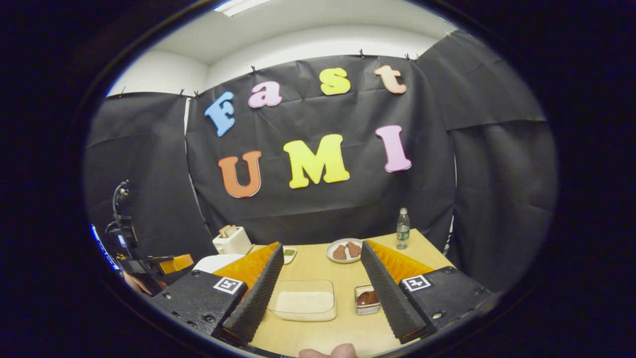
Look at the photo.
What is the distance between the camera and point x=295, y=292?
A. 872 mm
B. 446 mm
B
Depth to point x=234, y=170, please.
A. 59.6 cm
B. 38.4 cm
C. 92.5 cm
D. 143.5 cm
C
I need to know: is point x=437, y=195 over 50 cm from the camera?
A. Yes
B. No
A
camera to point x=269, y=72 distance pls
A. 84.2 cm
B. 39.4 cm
A
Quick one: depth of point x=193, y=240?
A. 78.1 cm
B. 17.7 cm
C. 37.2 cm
A
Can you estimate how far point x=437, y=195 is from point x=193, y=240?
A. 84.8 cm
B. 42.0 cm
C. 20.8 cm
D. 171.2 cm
D
